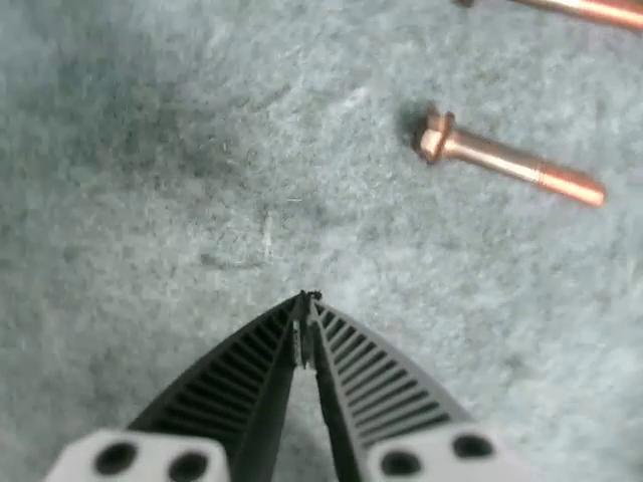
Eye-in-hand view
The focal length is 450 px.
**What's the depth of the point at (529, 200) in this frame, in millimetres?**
179 mm

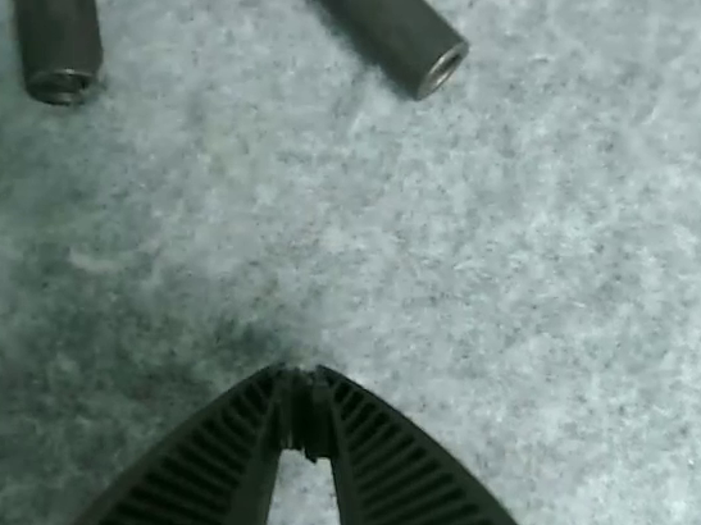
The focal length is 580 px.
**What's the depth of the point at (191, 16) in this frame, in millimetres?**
141 mm

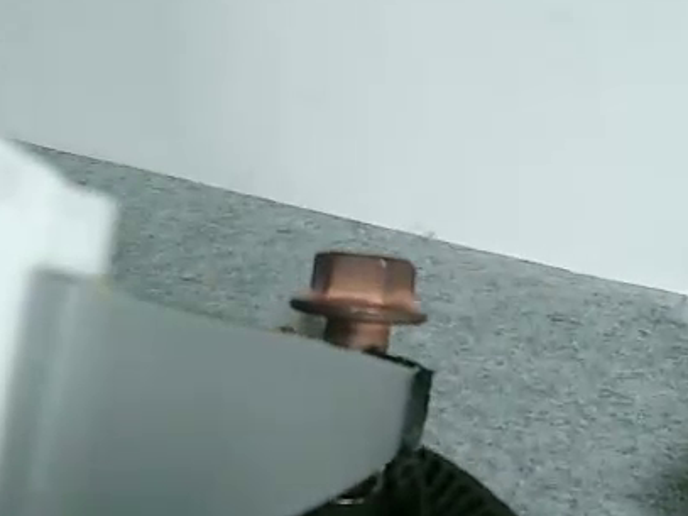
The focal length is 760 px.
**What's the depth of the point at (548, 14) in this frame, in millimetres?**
404 mm

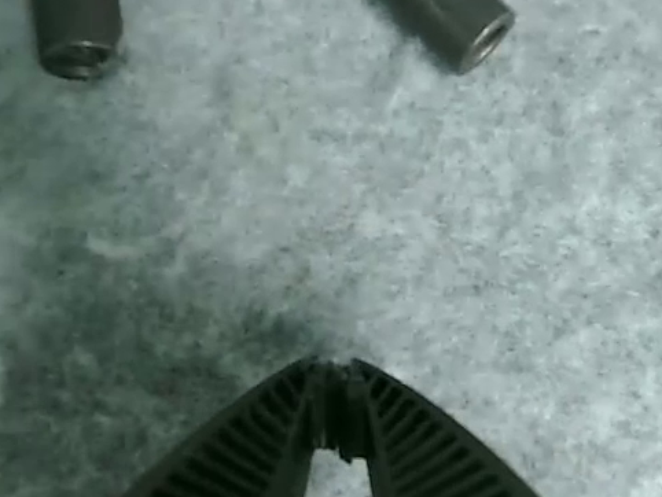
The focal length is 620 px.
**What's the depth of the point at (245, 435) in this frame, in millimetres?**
102 mm

